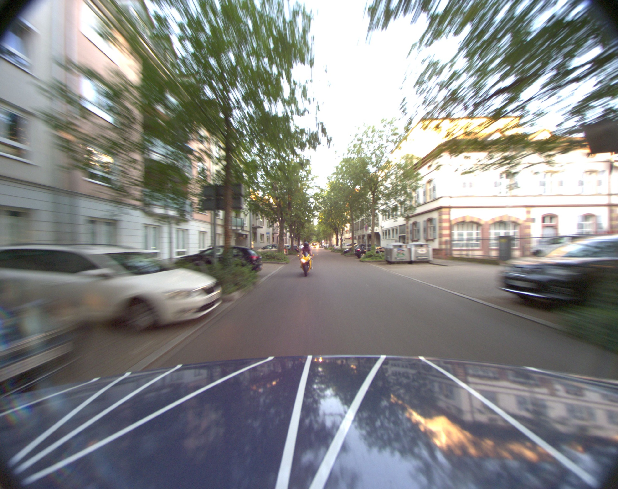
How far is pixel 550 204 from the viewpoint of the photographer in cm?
1815

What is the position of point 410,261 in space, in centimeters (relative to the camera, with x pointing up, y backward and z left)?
(-106, -1599, -740)

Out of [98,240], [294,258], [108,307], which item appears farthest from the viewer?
[294,258]

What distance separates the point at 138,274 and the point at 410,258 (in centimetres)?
1586

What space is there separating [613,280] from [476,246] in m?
18.2

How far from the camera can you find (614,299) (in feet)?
11.4

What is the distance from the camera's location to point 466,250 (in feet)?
60.1

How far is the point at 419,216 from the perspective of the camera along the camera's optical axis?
2238 cm

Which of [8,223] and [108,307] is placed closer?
[108,307]

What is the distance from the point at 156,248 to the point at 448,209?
21.5m

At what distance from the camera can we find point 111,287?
378 cm

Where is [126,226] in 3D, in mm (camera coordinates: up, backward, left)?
(954, -10357, 8770)

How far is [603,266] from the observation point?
14.3 ft

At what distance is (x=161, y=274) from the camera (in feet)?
16.9

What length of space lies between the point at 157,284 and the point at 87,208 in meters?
7.64

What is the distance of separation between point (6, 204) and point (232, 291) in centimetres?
694

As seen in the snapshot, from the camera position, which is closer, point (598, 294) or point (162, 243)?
point (598, 294)

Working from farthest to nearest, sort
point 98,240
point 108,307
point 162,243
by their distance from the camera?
point 162,243, point 98,240, point 108,307

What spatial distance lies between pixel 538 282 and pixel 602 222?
2376 cm

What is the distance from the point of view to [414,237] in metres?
23.9

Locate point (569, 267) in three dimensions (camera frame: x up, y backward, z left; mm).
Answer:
(-436, -4714, -5630)

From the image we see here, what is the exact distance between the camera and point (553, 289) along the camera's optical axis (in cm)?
436

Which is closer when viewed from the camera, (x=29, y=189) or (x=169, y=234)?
(x=29, y=189)
